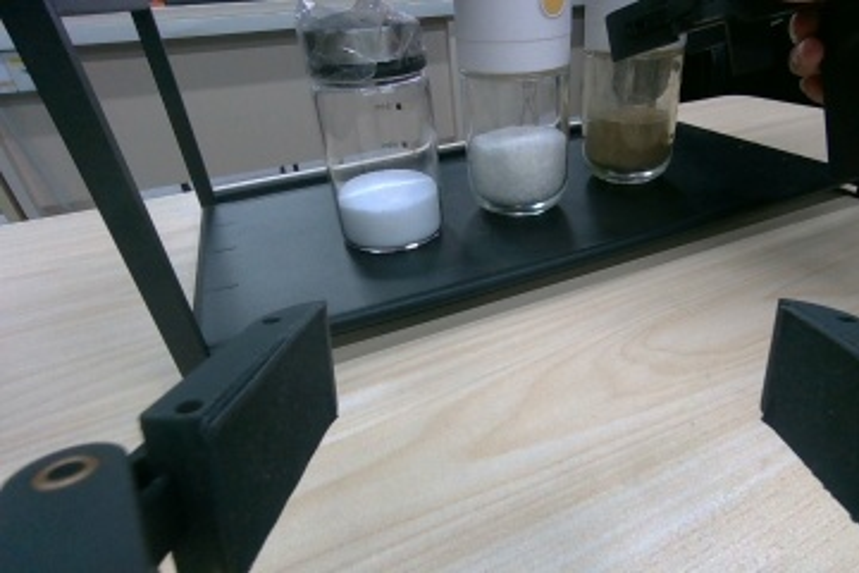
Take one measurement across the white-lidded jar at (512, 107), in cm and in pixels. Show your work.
Real size ≈ 5.5 cm
Endpoints: (464, 107), (566, 107)
Size in pixels = 566 - 464 = 102 px
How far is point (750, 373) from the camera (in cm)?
19.5
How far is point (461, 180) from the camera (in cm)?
36.2
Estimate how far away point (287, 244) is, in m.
0.287
